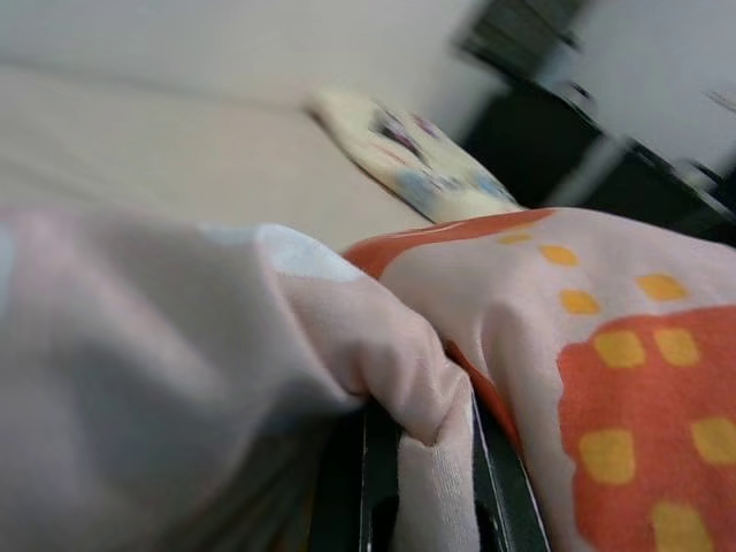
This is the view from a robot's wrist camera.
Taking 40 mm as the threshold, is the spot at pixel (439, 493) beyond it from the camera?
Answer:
Yes
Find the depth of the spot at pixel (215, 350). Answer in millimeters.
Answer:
Approx. 68 mm
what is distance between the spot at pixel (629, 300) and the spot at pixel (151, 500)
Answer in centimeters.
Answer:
Approx. 9.9 cm
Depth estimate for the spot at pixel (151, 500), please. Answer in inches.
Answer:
Approx. 2.8 in
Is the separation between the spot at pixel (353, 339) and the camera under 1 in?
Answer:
No
